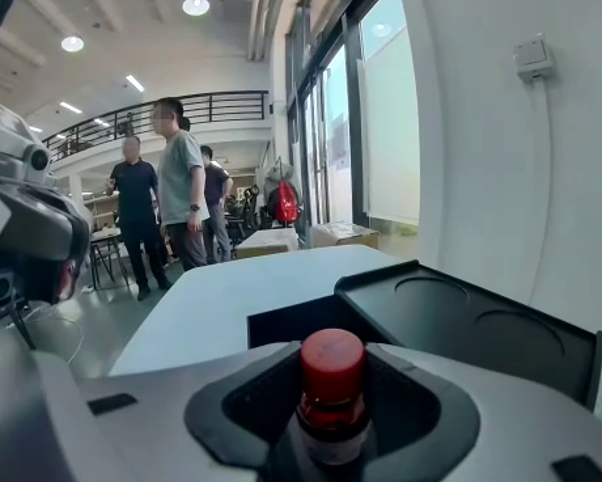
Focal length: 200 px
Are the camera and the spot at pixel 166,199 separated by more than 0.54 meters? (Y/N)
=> Y
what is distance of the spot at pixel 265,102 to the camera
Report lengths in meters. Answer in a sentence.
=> The distance between the camera and the spot at pixel 265,102 comes out to 4.42 meters.
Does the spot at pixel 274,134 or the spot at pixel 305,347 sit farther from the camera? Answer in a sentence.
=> Between the spot at pixel 274,134 and the spot at pixel 305,347, the one lying at greater depth is the spot at pixel 274,134.
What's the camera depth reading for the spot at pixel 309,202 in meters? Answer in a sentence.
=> The scene depth at the spot at pixel 309,202 is 3.02 meters.
